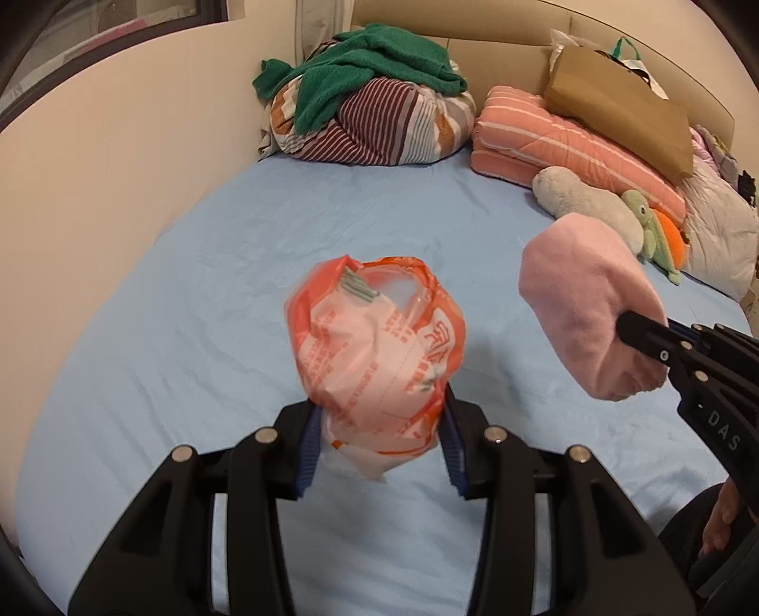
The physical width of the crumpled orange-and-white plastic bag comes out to 64 mm.
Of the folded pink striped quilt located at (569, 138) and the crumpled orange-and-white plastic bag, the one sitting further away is the folded pink striped quilt.
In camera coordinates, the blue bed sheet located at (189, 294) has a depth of 412 mm.
